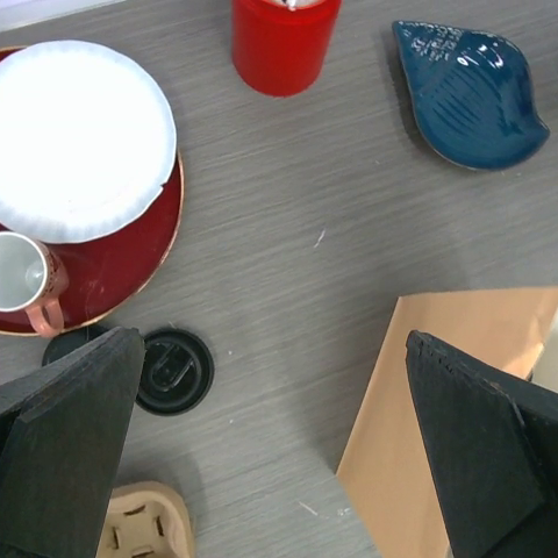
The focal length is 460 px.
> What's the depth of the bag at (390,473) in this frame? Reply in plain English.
Looks like 0.377 meters.
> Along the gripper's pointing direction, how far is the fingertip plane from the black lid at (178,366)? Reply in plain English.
The black lid at (178,366) is 0.147 meters ahead.
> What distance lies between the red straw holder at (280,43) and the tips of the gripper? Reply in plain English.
approx 0.364 meters
